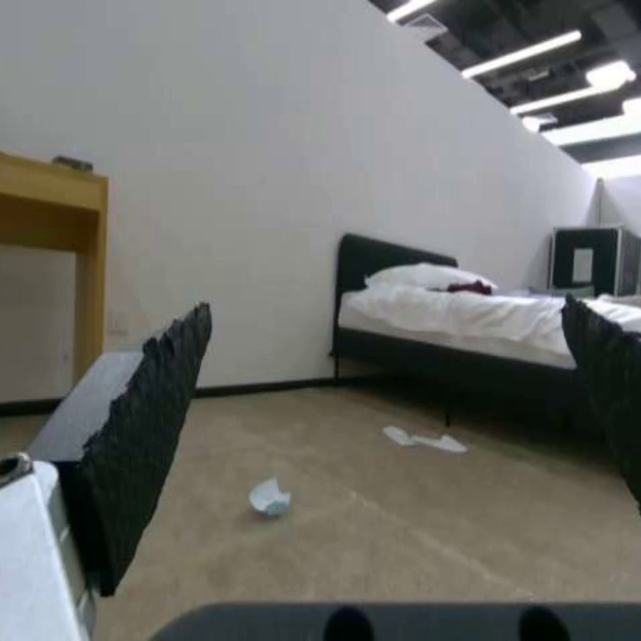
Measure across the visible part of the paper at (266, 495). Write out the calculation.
True size ≈ 10.3 cm
Edge pixels: (257, 486), (284, 512)
Size in pixels = √((284 - 257)² + (512 - 486)²) = 37 px
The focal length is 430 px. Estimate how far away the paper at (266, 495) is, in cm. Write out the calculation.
Distance = focal length × true size / size in pixels = 430 × 10.3 / 37 = 119.7 cm
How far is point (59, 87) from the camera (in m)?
1.924
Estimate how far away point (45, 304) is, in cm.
193.4
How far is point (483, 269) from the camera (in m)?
4.284
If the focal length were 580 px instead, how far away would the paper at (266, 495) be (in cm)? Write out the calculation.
Distance = focal length × true size / size in pixels = 580 × 10.3 / 37 = 161.5 cm
